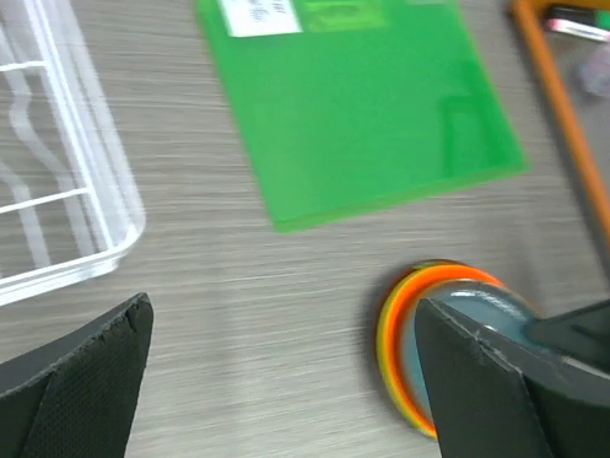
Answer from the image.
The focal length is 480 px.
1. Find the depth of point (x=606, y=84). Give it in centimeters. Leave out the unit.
58.0
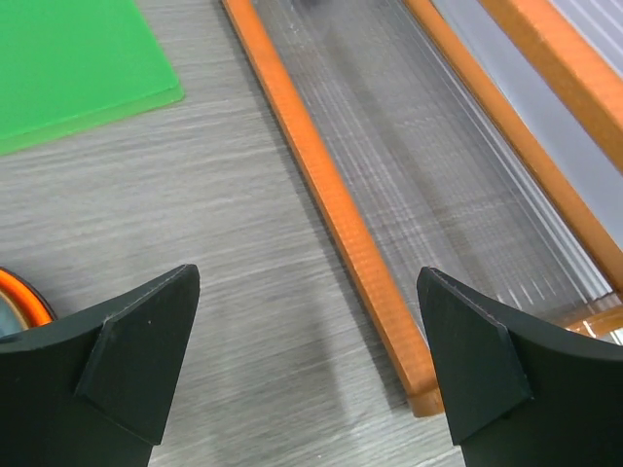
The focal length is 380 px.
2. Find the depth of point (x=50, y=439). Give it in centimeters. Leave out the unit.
6.9
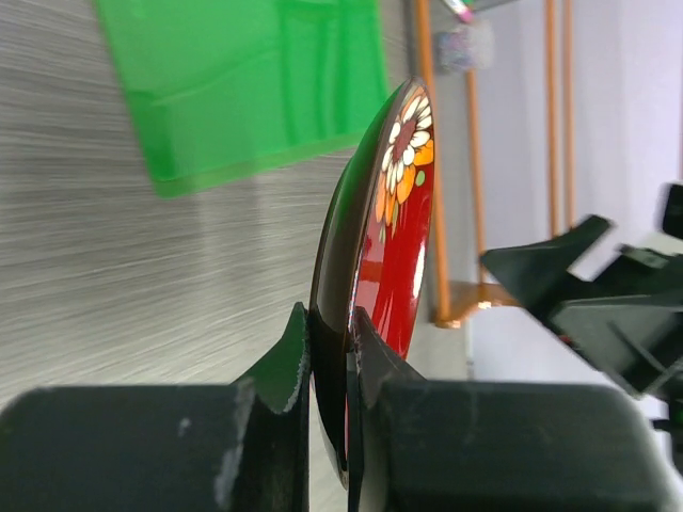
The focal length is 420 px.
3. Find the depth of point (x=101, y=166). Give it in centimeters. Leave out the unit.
22.7
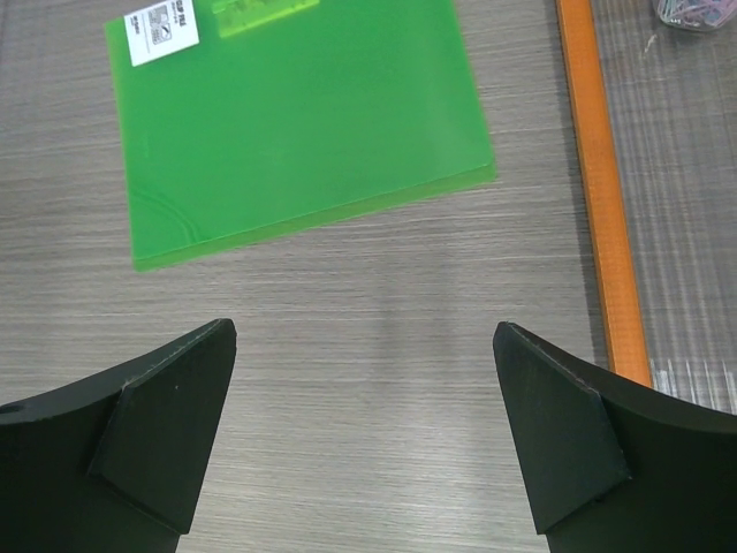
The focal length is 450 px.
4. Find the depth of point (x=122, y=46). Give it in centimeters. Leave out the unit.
42.5
